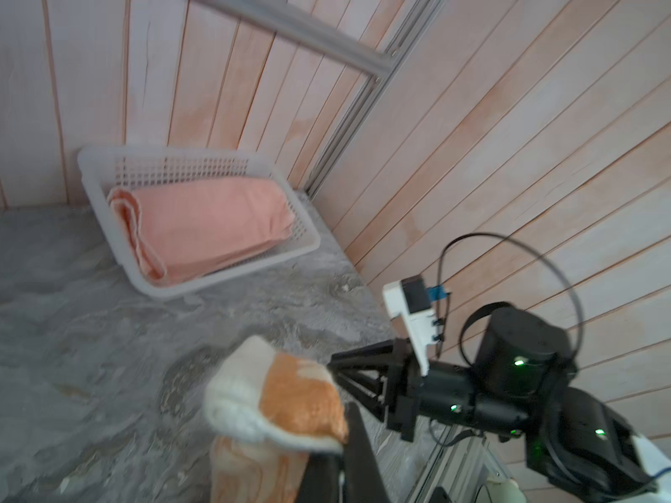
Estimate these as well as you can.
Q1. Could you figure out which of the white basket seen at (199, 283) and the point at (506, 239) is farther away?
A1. The point at (506, 239)

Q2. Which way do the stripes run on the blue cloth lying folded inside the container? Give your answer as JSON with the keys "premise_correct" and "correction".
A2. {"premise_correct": false, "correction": "The folded cloth in the container is plain pink, not blue and striped."}

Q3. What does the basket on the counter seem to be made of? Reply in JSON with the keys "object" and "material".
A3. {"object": "basket", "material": "plastic"}

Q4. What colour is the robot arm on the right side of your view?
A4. The robot arm is black.

